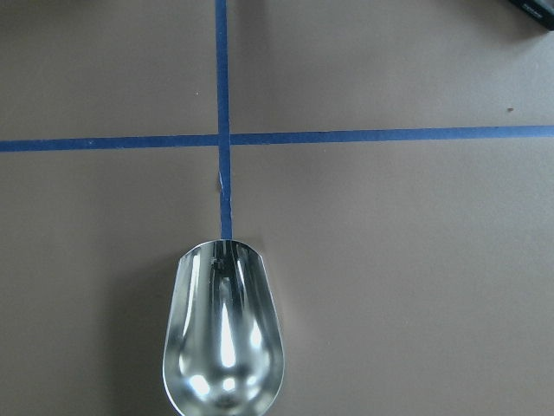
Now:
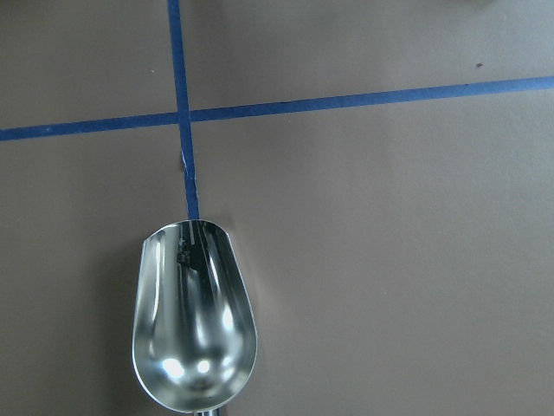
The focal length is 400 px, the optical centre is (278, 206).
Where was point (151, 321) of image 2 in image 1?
[181, 337]
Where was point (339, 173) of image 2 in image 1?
[370, 204]
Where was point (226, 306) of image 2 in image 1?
[254, 326]
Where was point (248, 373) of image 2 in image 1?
[273, 394]
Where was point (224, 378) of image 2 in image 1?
[249, 397]
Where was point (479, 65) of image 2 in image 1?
[509, 109]
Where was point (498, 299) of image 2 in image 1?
[514, 335]
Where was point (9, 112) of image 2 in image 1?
[54, 123]
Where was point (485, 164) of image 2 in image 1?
[509, 204]
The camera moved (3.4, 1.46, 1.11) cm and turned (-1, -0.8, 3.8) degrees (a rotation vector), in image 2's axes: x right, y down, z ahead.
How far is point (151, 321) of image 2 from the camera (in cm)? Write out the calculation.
Same point in image 1: (181, 337)
Lens distortion: small
Corrected for the turn = (181, 337) rotated by (1, 0.8, -3.8) degrees = (196, 335)
Shift in x = 196 - 151 = 45 px
Pixels from centre = 196 - 278 = -82 px
Depth = (focal length * move right - pixels from centre * move ahead) / shift = (400 * 3.4 - (-82) * 1.11) / 45 = (1360 - (-91.02)) / 45 = 1451.02 / 45 = 32.2 cm
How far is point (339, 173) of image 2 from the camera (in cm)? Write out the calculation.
Same point in image 1: (370, 204)
Lens distortion: small
Corrected for the turn = (370, 204) rotated by (1, 0.8, -3.8) degrees = (375, 191)
Shift in x = 375 - 339 = 36 px
Pixels from centre = 375 - 278 = 97 px
Depth = (focal length * move right - pixels from centre * move ahead) / shift = (400 * 3.4 - 97 * 1.11) / 36 = (1360 - 107.67) / 36 = 1252.33 / 36 = 34.8 cm
